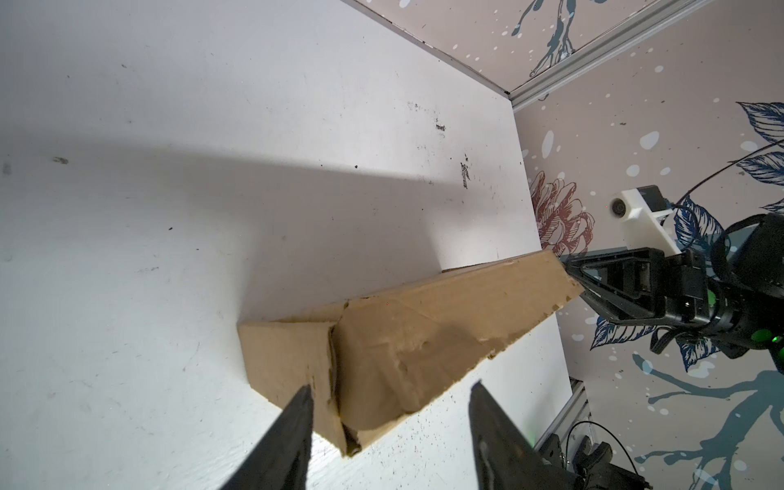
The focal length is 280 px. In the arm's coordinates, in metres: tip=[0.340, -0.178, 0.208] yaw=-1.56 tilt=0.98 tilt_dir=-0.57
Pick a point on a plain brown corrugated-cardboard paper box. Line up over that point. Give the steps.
Plain brown corrugated-cardboard paper box: at (379, 351)
Going straight down, the gripper lands at: (329, 382)
Offset right in the picture ≈ 0.009 m
Offset up in the picture ≈ 0.013 m
Picture right, in the arm's axes = (cos(yaw), sin(yaw)) = (cos(-1.56), sin(-1.56)) = (0.011, -1.000)
Picture up, in the arm's axes = (-sin(yaw), cos(yaw)) = (1.000, 0.011)
Move = offset right × picture right + offset up × picture up = 0.009 × (0.011, -1.000) + 0.013 × (1.000, 0.011) = (0.013, -0.009) m
Goal = tip + move = (0.340, -0.178) + (0.013, -0.009) = (0.353, -0.187) m
Length of the move = √(0.013² + (-0.009)²) = 0.016 m
Lined up already (within 0.02 m)? 0.016 < 0.02, so yes
